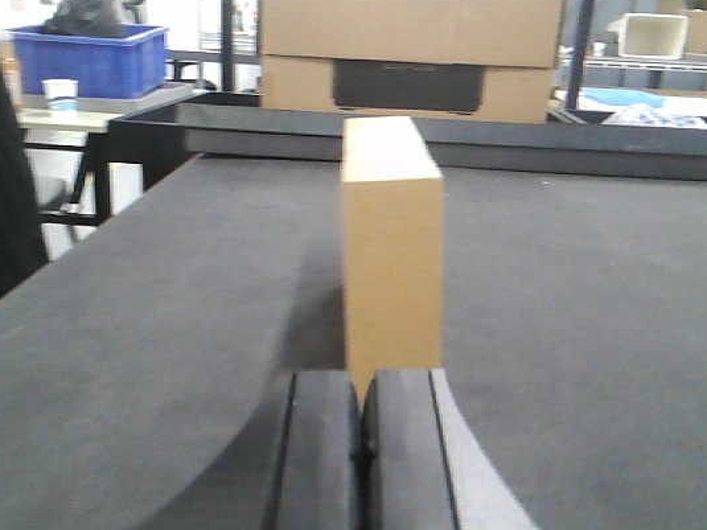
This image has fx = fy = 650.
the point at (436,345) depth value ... 362 mm.
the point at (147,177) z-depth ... 1478 mm.
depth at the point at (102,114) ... 1539 mm.
